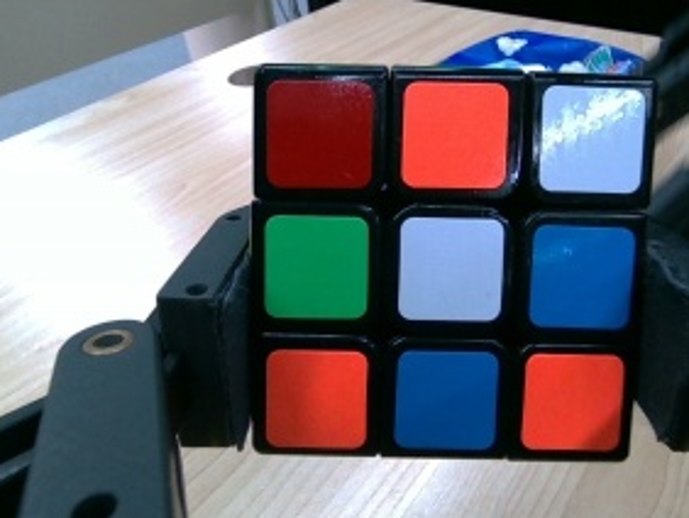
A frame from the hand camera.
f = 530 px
1. Tell me if the blue pack is up or down from the scrambled colour cube @ (450,267) in this photo.
Up
2. In camera depth, does carrying the blue pack to the scrambled colour cube @ (450,267) take it farther from the lens or closer to the lens?
Closer
3. Compared with 10 centimetres, is the scrambled colour cube @ (450,267) narrower?
Yep
4. In this wrist photo, which way must the blue pack be shifted sideways to sit at the horizontal centre?
Left
5. Identify the direction, left or right, in which the scrambled colour cube @ (450,267) must move to be horizontally centred in the picture.
Left
